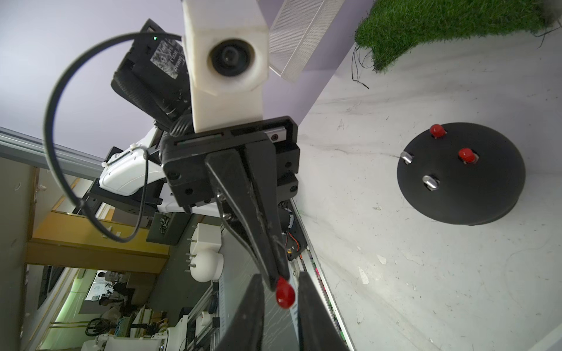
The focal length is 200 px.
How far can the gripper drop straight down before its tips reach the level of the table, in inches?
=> 11.9
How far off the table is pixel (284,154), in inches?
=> 11.2
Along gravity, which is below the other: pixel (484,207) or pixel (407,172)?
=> pixel (484,207)
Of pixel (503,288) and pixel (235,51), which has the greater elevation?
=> pixel (235,51)
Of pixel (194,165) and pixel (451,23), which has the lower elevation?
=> pixel (451,23)
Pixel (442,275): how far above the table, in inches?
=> 0.0
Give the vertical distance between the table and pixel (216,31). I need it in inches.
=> 14.4
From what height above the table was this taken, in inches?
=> 14.5
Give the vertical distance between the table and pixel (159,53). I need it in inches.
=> 15.5
